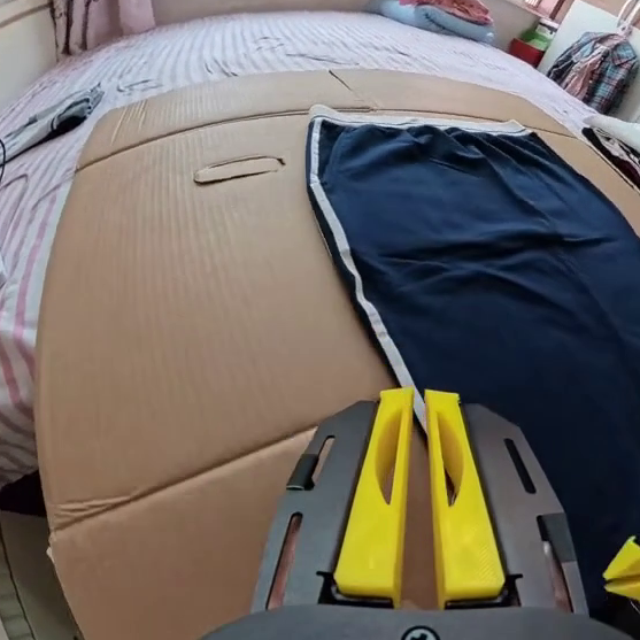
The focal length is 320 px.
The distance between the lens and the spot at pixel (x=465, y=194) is 20 inches.
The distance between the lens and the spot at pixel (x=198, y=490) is 10 inches.
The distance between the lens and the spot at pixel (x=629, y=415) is 12 inches.
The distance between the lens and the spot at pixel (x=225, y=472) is 11 inches.
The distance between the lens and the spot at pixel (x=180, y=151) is 23 inches.
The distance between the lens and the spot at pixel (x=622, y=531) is 8 inches.
